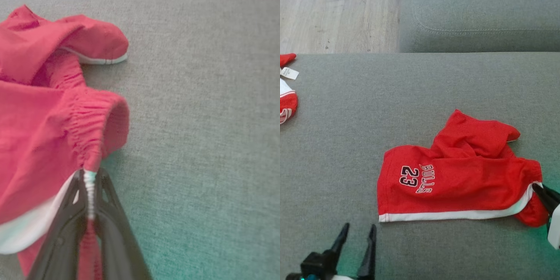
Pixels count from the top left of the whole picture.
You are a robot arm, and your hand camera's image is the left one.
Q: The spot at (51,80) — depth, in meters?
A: About 0.141 meters.
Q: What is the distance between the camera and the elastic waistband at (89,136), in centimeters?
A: About 9.8 centimeters.
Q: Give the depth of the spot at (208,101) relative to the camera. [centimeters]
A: About 15.8 centimeters.
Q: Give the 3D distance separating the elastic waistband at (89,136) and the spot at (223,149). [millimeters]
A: About 84 millimeters.
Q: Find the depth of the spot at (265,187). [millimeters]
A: About 132 millimeters.
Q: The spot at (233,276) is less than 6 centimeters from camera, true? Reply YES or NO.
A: NO.
